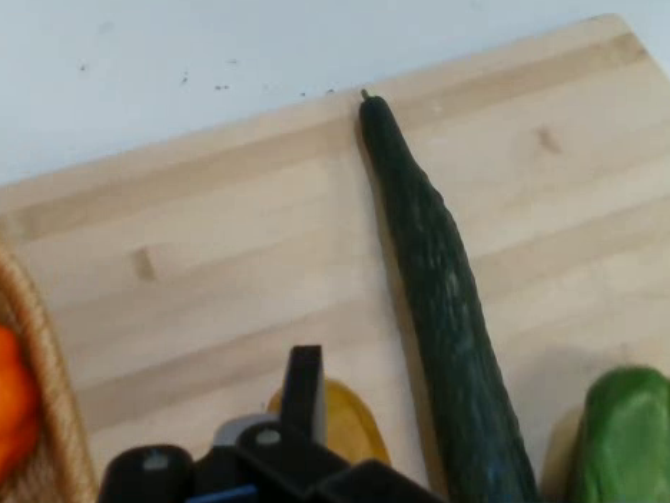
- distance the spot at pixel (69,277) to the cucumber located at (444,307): 21 centimetres.
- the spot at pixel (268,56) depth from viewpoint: 58 centimetres.
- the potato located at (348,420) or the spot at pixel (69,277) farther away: The spot at pixel (69,277).
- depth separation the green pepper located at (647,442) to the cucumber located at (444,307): 7 centimetres.
